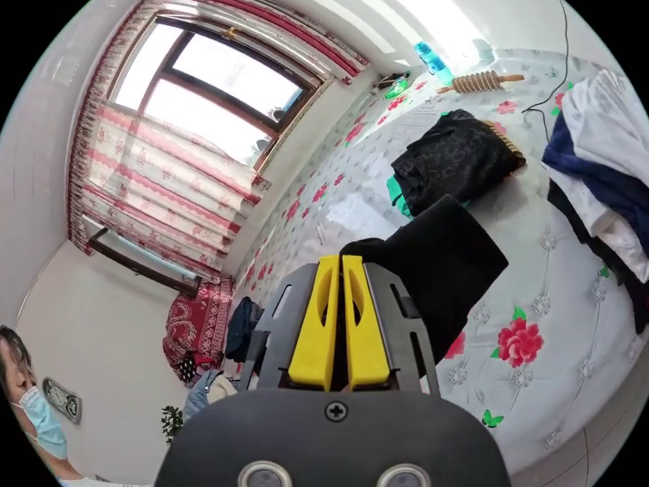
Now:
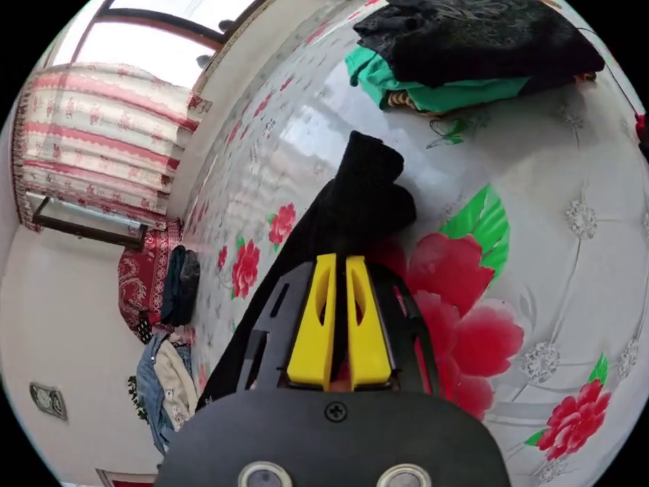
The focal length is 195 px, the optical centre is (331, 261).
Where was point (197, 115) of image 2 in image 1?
[259, 192]
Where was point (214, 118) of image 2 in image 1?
[272, 195]
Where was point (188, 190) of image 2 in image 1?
[243, 253]
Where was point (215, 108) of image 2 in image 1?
[274, 188]
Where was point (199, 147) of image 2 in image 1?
[258, 218]
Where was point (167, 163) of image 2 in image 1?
[229, 227]
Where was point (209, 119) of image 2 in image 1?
[268, 196]
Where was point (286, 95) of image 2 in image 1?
[341, 191]
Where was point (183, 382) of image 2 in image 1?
hidden
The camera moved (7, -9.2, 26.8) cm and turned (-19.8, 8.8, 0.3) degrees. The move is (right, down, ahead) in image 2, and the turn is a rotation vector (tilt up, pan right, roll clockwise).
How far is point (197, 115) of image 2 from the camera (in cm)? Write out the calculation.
In image 1: (259, 192)
Lens distortion: too large to triangulate
Depth ≈ 101.6 cm
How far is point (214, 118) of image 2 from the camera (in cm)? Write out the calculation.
In image 1: (272, 195)
Lens distortion: too large to triangulate
Depth ≈ 112.2 cm
